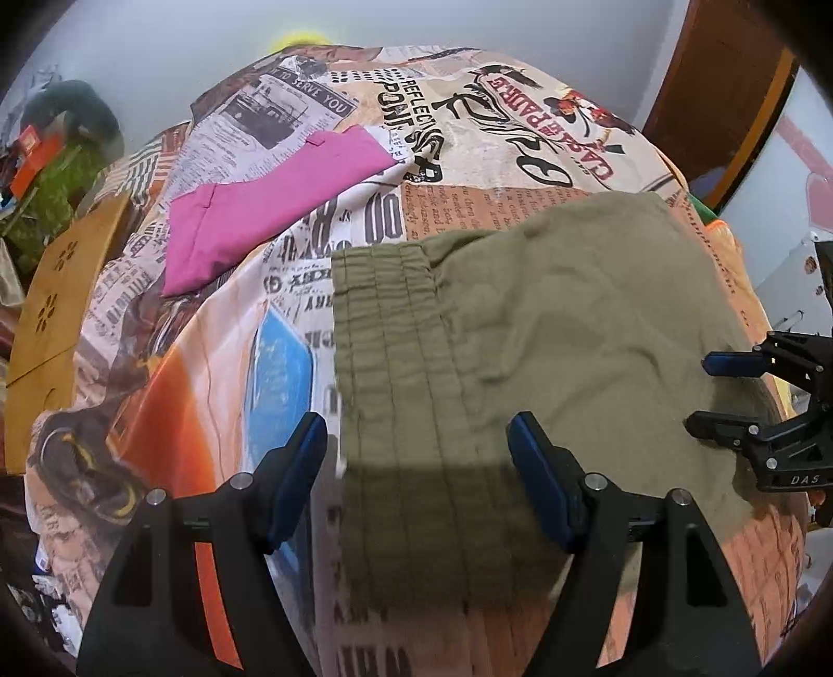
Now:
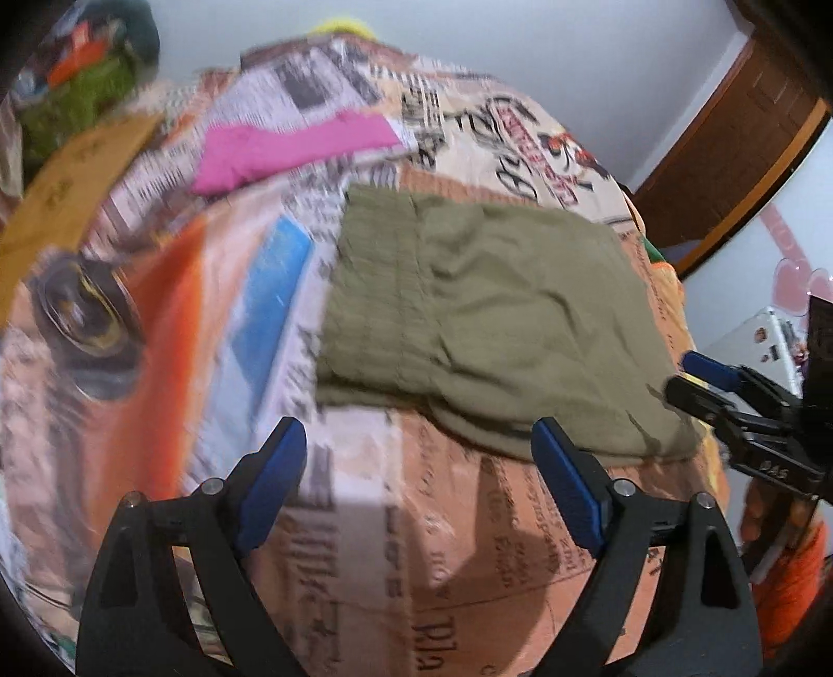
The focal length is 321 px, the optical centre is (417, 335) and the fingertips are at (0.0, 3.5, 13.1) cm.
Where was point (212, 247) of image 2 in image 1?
[198, 375]
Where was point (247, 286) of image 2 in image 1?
[246, 434]
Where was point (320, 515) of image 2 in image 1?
out of view
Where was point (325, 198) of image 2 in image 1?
[315, 266]
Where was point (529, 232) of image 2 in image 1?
[575, 241]
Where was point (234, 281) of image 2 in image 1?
[232, 426]
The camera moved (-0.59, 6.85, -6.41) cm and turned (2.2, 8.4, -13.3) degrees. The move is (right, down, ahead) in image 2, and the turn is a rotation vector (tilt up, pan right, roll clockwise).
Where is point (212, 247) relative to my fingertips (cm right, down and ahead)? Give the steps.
Match in image 1: (198, 375)
Lens distortion: noticeable, but triangulation still works here
Without the rotation = (198, 375) rotated by (-2.2, -8.4, 13.3) degrees = (115, 329)
Disparity in x = 115 - 212 = -97 px
Pixels from centre = 115 - 417 = -302 px
Depth = (focal length × move right - pixels from centre × move ahead) / disparity = (321 × (-0.59) - (-302) × (-6.41)) / (-97) = (-189.39 - 1935.82) / (-97) = -2125.21 / (-97) = 21.9 cm
Right of the camera ≈ -17.0 cm
Down from the camera ≈ -7.4 cm
Offset = (right, down, depth) - fingertips = (-17.0, -7.4, 21.9) - (0.0, 3.5, 13.1) = (-17.0, -10.9, 8.8) cm
Between the fingers? no
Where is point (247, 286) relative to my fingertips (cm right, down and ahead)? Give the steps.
Match in image 1: (246, 434)
Lens distortion: too large to triangulate
Depth by eye ≈ 19.9 cm
Right of the camera ≈ -11.9 cm
Down from the camera ≈ -3.4 cm
Offset = (right, down, depth) - fingertips = (-11.9, -3.4, 19.9) - (0.0, 3.5, 13.1) = (-11.9, -6.9, 6.8) cm
Between the fingers? no
